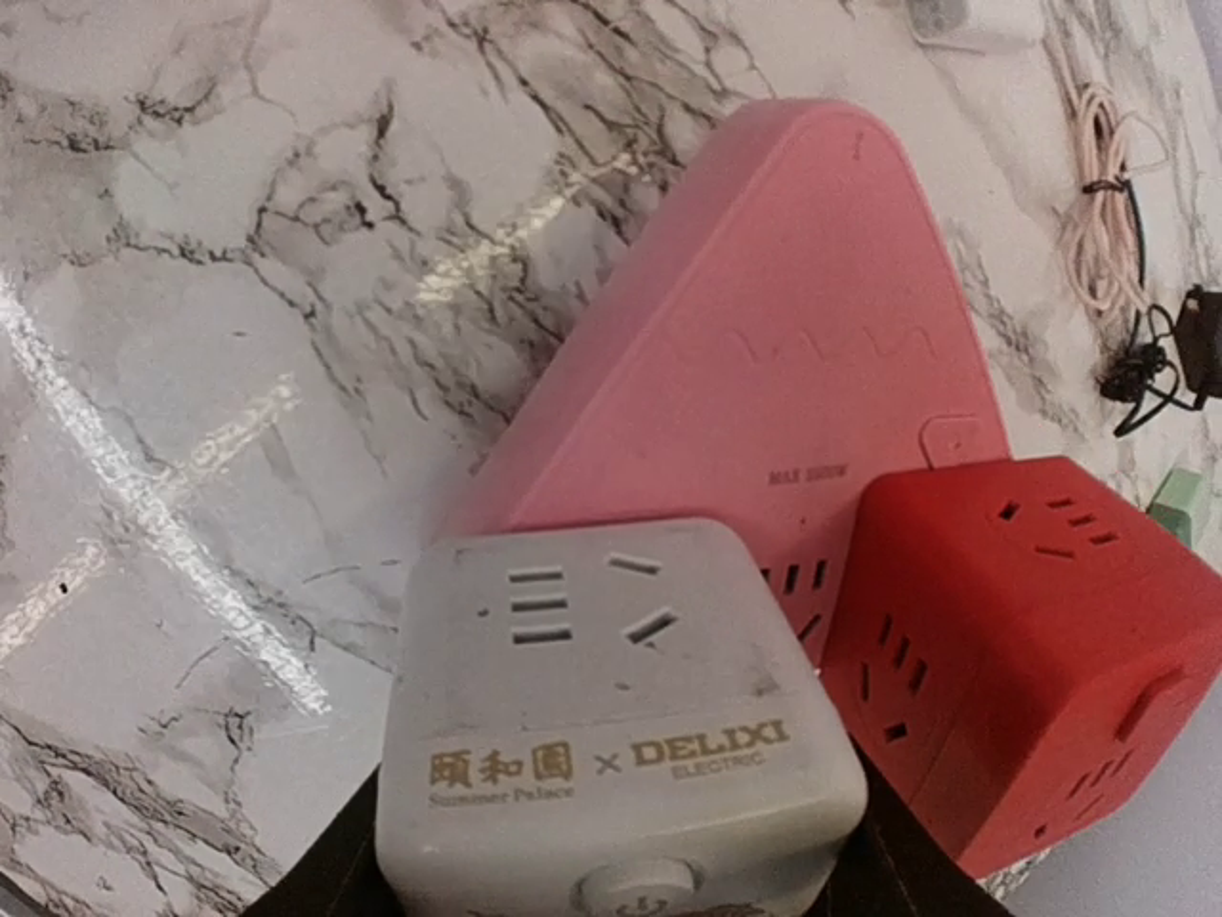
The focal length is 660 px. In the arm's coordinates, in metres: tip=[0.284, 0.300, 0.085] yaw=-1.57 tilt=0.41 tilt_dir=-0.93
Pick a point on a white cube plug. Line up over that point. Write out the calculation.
White cube plug: pixel (611, 707)
Spot straight below the gripper: (502, 604)
Offset right in the image ≈ -0.005 m, after correcting for the viewing angle (in raw pixels, the point is right of the landing spot)
Offset up in the image ≈ 0.028 m, after correcting for the viewing angle (in raw pixels, the point is below the landing spot)
Image right, in the arm's axes = (cos(yaw), sin(yaw)) = (cos(-1.57), sin(-1.57)) = (0.001, -1.000)
Image up, in the arm's axes = (-sin(yaw), cos(yaw)) = (1.000, 0.001)
Move = offset right × image right + offset up × image up = -0.005 × (0.001, -1.000) + 0.028 × (1.000, 0.001) = (0.028, 0.005) m
Goal = tip + move = (0.284, 0.300) + (0.028, 0.005) = (0.312, 0.305) m
Length of the move = √(0.028² + 0.005²) = 0.028 m
Lined up before moving (within 0.02 m)? 0.028 ≥ 0.02, so no
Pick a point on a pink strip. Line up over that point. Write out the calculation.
Pink strip: pixel (802, 325)
Spot straight below the gripper: (502, 604)
Offset right in the image ≈ 0.038 m
Offset up in the image ≈ 0.069 m
Image right, in the arm's axes = (cos(yaw), sin(yaw)) = (cos(-1.57), sin(-1.57)) = (0.001, -1.000)
Image up, in the arm's axes = (-sin(yaw), cos(yaw)) = (1.000, 0.001)
Move = offset right × image right + offset up × image up = 0.038 × (0.001, -1.000) + 0.069 × (1.000, 0.001) = (0.069, -0.038) m
Goal = tip + move = (0.284, 0.300) + (0.069, -0.038) = (0.353, 0.262) m
Length of the move = √(0.069² + (-0.038)²) = 0.079 m
Lined up before moving (within 0.02 m)? 0.079 ≥ 0.02, so no
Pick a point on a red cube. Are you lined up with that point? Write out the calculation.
Red cube: pixel (1033, 650)
Spot straight below the gripper: (502, 604)
Offset right in the image ≈ 0.052 m
Offset up in the image ≈ 0.027 m, after correcting for the viewing angle (in raw pixels, the point is below the landing spot)
Image right, in the arm's axes = (cos(yaw), sin(yaw)) = (cos(-1.57), sin(-1.57)) = (0.001, -1.000)
Image up, in the arm's axes = (-sin(yaw), cos(yaw)) = (1.000, 0.001)
Move = offset right × image right + offset up × image up = 0.052 × (0.001, -1.000) + 0.027 × (1.000, 0.001) = (0.027, -0.052) m
Goal = tip + move = (0.284, 0.300) + (0.027, -0.052) = (0.311, 0.248) m
Length of the move = √(0.027² + (-0.052)²) = 0.059 m
Lined up (within 0.02 m)? 0.059 ≥ 0.02, so no
